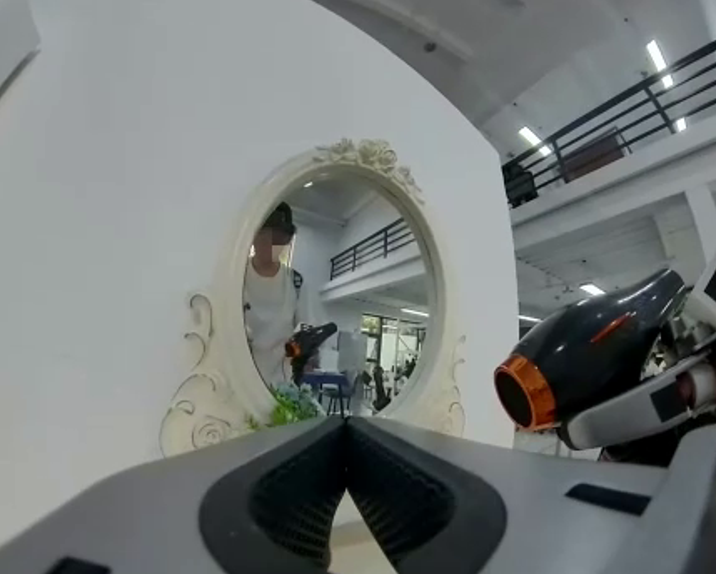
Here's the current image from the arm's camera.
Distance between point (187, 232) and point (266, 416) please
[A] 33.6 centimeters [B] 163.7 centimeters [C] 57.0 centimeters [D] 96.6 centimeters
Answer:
A
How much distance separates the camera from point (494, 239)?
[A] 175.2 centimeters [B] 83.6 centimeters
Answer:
B
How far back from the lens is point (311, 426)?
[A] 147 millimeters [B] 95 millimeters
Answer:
B
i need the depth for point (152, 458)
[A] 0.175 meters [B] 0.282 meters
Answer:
B
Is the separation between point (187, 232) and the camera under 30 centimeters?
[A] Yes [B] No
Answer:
B
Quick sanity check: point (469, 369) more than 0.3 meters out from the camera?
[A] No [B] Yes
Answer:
B
